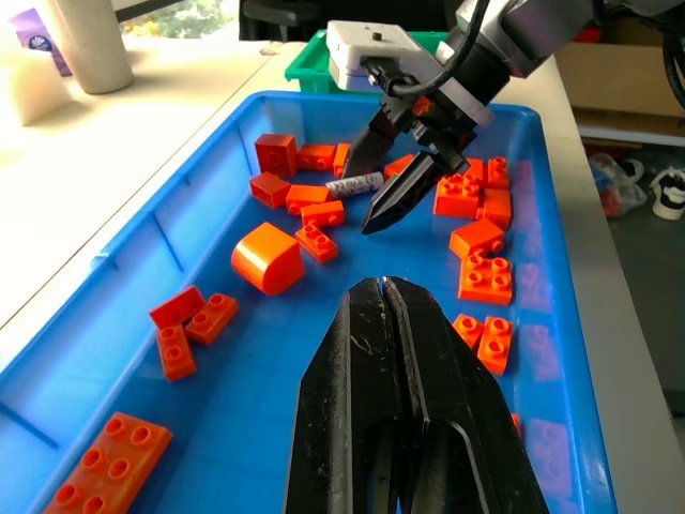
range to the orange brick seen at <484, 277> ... 10.0 inches
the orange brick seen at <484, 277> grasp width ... 1.2 inches
